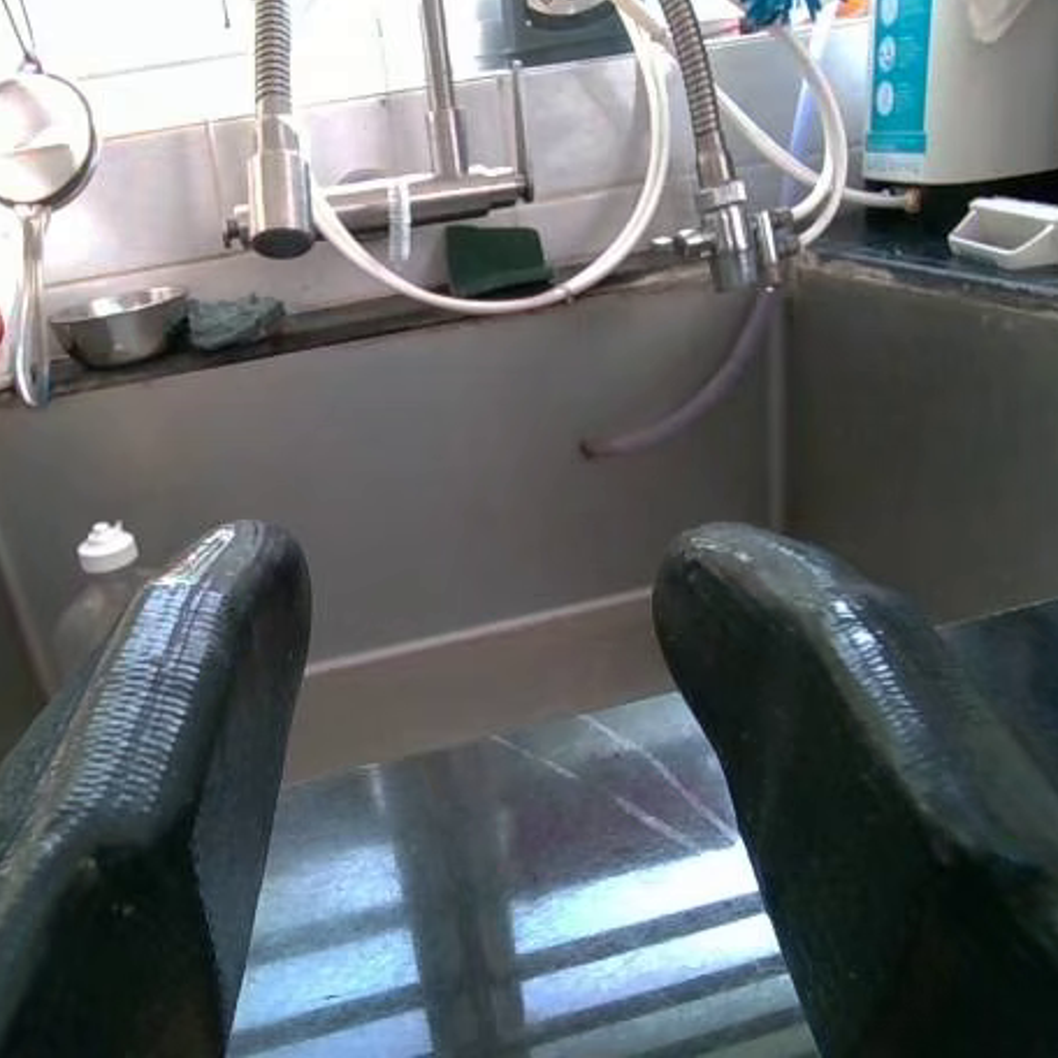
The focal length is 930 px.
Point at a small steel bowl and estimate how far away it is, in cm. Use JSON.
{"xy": [105, 332], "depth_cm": 53.8}
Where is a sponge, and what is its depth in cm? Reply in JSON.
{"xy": [493, 258], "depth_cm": 59.9}
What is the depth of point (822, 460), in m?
0.577
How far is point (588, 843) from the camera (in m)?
0.133
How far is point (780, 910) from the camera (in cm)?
8.0
